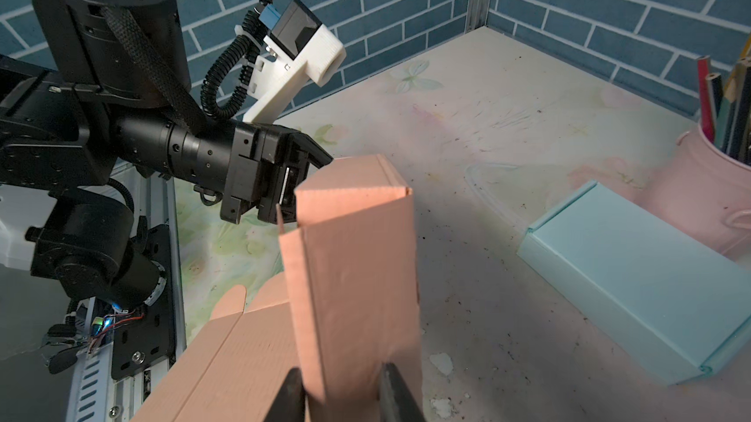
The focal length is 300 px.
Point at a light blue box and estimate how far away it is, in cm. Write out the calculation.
Location: (660, 292)
Edge pixels: (599, 328), (684, 233)
Apparent span = √((684 − 599)² + (328 − 233)²) = 127 px
True span ≈ 11.5 cm
Distance from the camera = focal length × true span ÷ apparent span = 300 × 11.5 ÷ 127 = 27.2 cm
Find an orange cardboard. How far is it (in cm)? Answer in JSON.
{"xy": [355, 195], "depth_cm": 8.3}
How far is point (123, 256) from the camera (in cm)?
34.7
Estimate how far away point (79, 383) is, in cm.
34.7
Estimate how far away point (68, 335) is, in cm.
36.3
